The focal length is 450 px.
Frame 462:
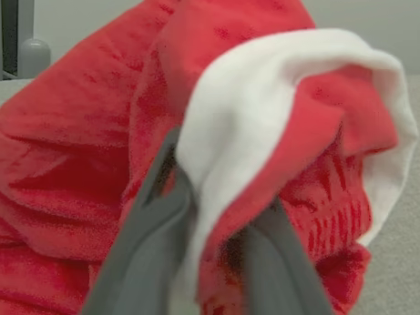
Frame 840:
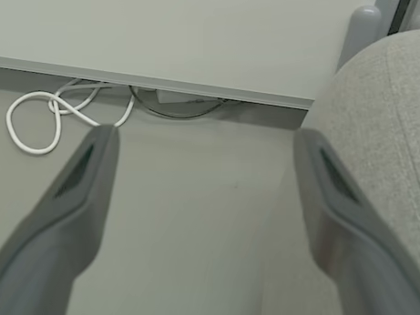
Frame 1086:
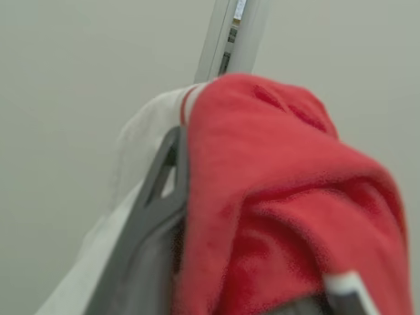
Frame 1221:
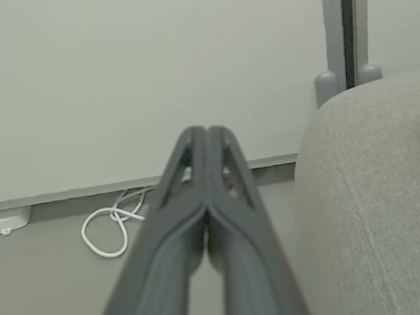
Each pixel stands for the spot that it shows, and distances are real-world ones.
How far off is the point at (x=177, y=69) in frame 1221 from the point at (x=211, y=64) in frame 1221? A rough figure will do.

Roughly 6 cm

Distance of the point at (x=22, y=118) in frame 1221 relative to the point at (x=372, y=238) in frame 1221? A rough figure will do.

Roughly 71 cm

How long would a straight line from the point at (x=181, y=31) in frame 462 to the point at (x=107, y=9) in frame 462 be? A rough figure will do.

Roughly 53 cm

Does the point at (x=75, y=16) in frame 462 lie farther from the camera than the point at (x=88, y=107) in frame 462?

Yes

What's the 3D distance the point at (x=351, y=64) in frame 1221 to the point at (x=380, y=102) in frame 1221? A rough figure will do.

Roughly 37 cm

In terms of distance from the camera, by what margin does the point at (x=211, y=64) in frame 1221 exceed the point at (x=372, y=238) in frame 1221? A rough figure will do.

Roughly 45 cm

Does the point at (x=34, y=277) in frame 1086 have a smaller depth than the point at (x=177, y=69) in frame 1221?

Yes

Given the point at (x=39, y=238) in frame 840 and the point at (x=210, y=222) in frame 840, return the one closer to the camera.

The point at (x=39, y=238) in frame 840

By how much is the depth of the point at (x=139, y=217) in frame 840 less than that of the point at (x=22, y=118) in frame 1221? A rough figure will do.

24 cm

